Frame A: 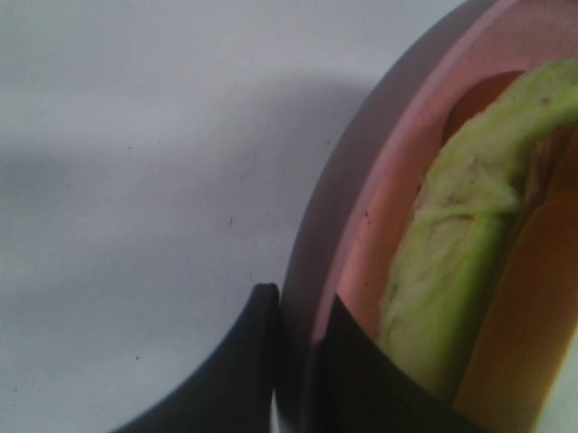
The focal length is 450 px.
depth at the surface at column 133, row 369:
27 cm
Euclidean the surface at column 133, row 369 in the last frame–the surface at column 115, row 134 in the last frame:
14 cm
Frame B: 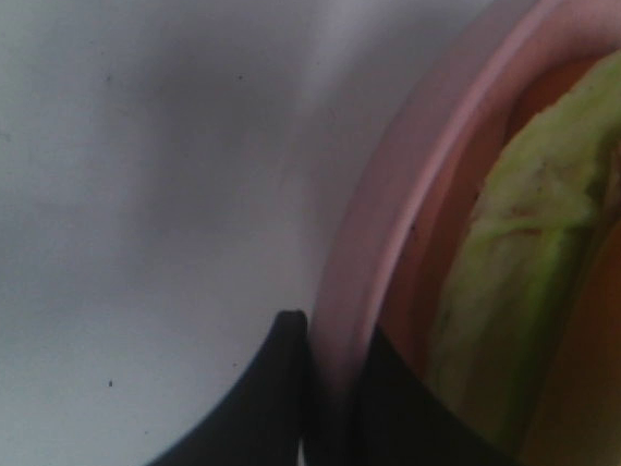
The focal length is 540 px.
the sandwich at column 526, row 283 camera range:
11 cm
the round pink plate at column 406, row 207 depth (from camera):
8 cm
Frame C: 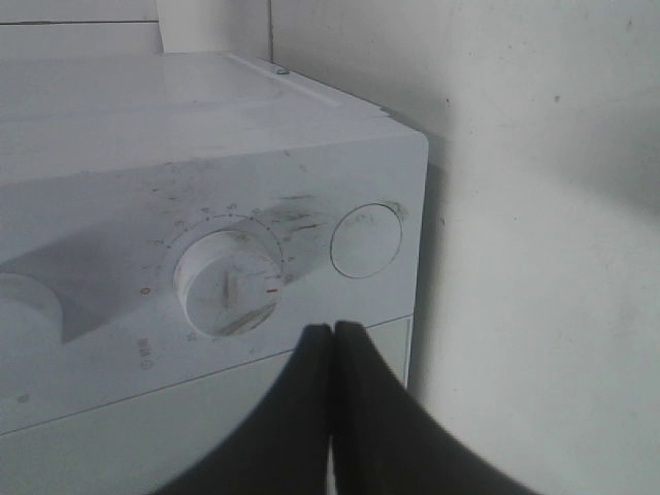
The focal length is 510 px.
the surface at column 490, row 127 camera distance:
21 cm
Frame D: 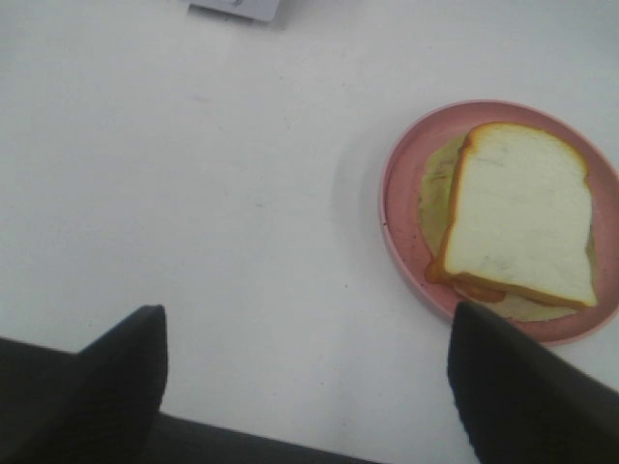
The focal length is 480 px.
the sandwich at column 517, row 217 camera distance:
35 cm
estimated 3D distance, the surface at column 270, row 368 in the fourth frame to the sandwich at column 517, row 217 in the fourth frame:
21 cm
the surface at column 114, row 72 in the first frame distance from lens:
22 cm
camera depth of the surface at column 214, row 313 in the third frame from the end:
19 cm
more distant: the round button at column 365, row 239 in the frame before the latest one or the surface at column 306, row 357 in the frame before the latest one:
The round button at column 365, row 239 in the frame before the latest one
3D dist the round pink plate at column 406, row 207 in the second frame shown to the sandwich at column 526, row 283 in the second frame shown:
4 cm
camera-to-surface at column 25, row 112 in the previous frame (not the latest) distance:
24 cm
